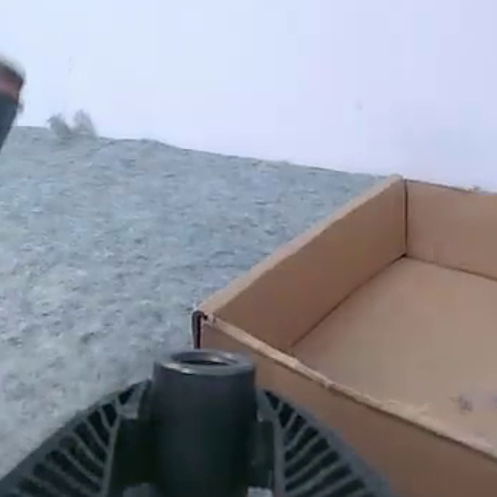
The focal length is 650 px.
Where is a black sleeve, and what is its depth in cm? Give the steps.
Pixel: (199, 467)
Edges: (151, 457), (249, 465)
Apparent size = √((249 - 151)² + (465 - 457)²) = 98 px
Physical size ≈ 1.8 cm
Depth = focal length × physical size / apparent size = 650 × 1.8 / 98 = 11.9 cm
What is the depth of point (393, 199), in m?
0.33
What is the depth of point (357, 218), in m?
0.30
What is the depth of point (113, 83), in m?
0.53
